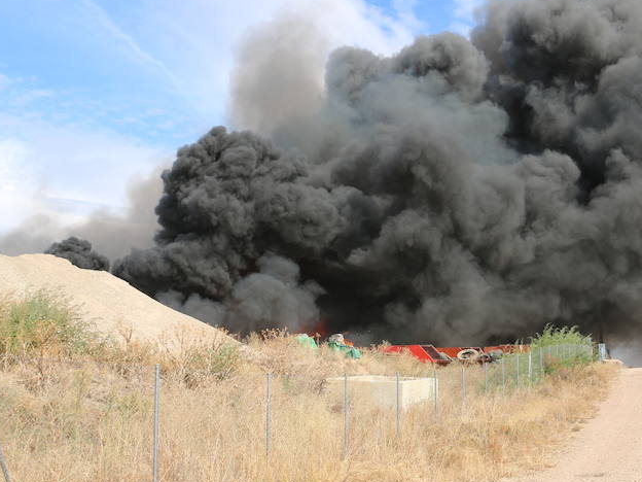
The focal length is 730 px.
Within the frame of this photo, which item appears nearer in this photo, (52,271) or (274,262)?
(52,271)

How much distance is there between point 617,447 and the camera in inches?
519

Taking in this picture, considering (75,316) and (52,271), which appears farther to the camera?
(52,271)

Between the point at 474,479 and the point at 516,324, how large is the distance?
129 ft

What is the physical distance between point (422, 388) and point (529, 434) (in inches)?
145

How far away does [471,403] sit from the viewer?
51.4 feet

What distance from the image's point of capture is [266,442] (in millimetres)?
8957

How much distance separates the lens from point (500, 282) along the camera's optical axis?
48.8 m

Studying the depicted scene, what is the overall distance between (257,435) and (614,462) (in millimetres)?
6117

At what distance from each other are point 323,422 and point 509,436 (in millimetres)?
4524

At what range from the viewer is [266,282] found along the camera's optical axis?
45.4m

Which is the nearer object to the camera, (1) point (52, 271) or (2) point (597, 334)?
(1) point (52, 271)

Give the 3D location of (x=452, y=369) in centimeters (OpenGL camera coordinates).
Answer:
(446, -437, -2448)

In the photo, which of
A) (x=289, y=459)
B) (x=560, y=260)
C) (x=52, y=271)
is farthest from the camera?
(x=560, y=260)

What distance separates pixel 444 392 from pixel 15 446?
12.0 metres

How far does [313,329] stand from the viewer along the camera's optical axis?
4935 cm

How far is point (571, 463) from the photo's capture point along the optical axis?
11.6 meters

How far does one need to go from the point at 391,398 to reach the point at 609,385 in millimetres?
13242

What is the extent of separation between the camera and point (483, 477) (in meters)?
10.4

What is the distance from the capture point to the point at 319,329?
50105 mm

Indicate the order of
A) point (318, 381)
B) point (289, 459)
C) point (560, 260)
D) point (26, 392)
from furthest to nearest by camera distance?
point (560, 260) > point (318, 381) > point (26, 392) > point (289, 459)

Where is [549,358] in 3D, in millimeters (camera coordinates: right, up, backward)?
(7992, -4123, -24899)

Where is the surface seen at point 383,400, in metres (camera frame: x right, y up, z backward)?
(1.32, -3.37, -15.34)
